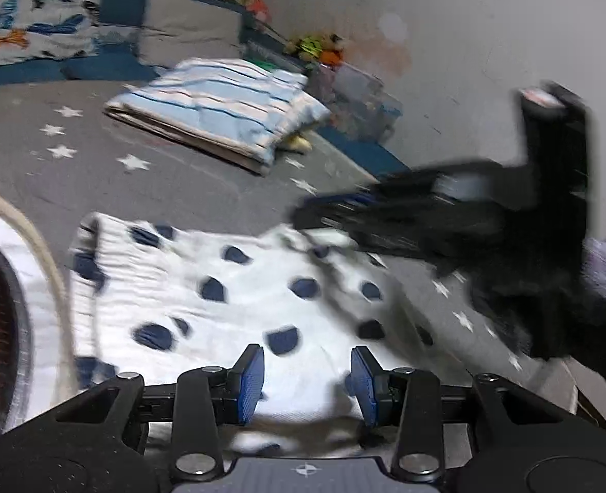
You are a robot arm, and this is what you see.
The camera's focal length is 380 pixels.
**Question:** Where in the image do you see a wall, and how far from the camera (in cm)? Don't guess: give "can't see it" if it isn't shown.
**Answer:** column 442, row 11, 157 centimeters

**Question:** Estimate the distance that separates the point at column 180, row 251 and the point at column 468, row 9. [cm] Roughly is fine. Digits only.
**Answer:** 193

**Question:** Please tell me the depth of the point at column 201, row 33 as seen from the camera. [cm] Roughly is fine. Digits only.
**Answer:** 182

